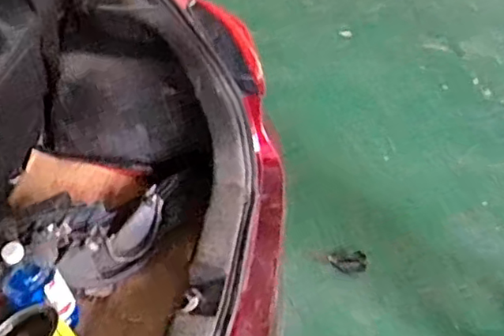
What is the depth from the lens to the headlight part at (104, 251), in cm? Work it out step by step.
Edges: (60, 275), (163, 199)
Physical span parallel to the image plane ≈ 30.4 cm
Span in the image = √((163 − 60)² + (275 − 199)²) = 128 px
Focal length ≈ 590 px
Distance = focal length × physical span / span in the image = 590 × 30.4 / 128 = 140.1 cm
